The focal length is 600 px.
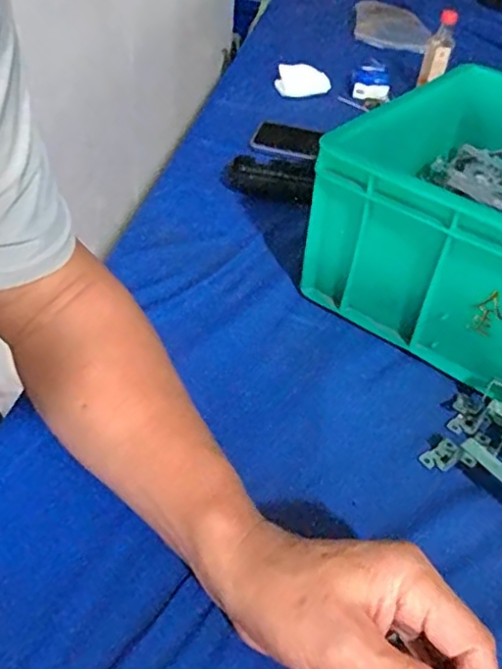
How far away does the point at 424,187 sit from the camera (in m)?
0.404

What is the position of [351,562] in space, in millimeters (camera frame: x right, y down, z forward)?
(46, 103, 272)

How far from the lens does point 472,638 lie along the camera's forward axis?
25.6 centimetres

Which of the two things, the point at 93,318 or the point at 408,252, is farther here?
the point at 408,252

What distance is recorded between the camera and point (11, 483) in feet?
1.270

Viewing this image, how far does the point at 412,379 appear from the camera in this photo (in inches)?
18.55

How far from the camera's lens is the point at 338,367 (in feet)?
1.582

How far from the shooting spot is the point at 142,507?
1.144 ft

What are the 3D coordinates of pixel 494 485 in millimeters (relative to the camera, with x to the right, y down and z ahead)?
(167, 103, 406)

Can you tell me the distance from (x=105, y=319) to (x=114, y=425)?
74 millimetres

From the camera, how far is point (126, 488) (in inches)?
13.97

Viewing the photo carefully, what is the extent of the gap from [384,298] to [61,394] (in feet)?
0.869

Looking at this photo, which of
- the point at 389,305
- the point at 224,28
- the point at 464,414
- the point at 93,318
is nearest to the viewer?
the point at 93,318

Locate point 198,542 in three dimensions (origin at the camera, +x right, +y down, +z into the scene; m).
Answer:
(-0.026, 0.106, 0.309)

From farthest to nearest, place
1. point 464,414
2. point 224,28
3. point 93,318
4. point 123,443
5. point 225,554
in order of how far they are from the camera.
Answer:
1. point 224,28
2. point 464,414
3. point 93,318
4. point 123,443
5. point 225,554

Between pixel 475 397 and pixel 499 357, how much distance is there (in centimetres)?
3.8

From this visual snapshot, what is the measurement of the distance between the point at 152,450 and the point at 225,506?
5.9 centimetres

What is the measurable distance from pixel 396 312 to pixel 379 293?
0.021 m

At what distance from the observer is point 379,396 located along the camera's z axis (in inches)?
18.01

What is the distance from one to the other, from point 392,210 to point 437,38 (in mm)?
581

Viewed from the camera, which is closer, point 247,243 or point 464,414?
point 464,414

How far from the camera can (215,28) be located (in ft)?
4.821

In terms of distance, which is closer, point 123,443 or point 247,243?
point 123,443
